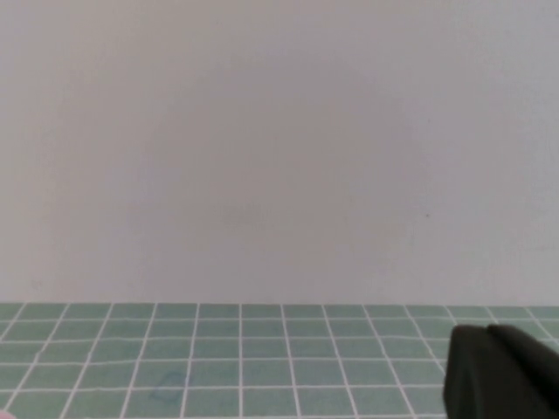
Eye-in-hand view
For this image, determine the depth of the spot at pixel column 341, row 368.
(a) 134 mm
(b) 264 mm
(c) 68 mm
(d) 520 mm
d
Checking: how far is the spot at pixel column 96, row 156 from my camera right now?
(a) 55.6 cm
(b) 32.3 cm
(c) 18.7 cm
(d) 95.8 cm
a
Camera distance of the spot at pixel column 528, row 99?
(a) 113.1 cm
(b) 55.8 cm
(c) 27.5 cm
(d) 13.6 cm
b
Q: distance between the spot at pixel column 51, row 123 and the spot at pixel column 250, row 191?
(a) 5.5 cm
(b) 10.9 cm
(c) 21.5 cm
c
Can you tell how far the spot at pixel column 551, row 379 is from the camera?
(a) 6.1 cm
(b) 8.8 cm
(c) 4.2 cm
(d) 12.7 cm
b
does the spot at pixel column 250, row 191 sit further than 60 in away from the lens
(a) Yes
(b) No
b
